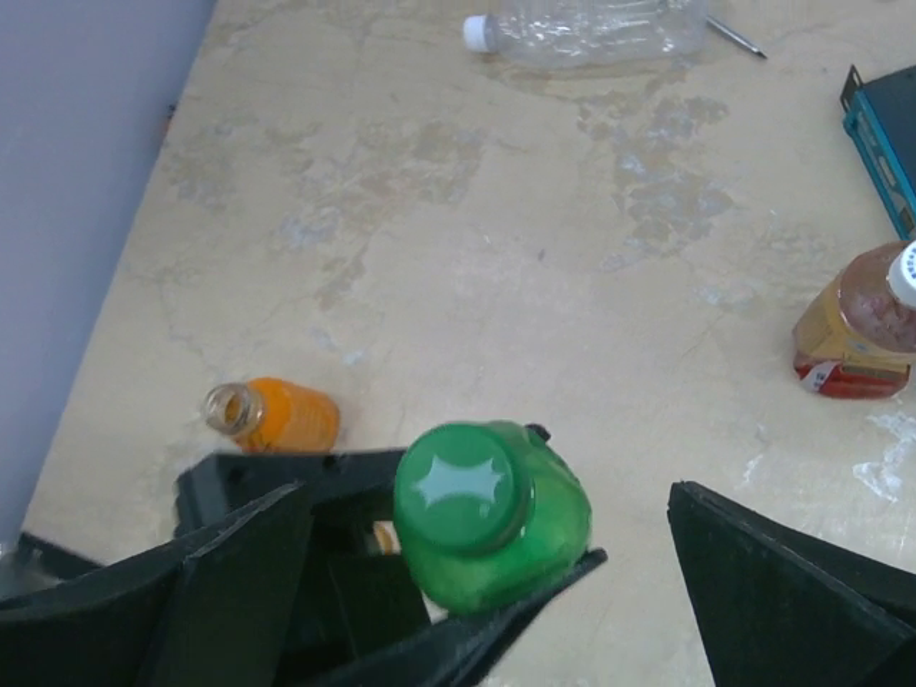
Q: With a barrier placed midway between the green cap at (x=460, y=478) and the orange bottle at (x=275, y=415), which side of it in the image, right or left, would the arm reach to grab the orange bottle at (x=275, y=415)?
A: left
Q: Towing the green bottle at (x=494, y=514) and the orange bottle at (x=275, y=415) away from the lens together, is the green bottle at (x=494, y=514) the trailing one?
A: yes
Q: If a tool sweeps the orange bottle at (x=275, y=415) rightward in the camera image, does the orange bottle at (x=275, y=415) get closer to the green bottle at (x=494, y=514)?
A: yes
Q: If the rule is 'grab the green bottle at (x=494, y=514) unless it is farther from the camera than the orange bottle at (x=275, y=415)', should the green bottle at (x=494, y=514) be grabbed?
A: yes
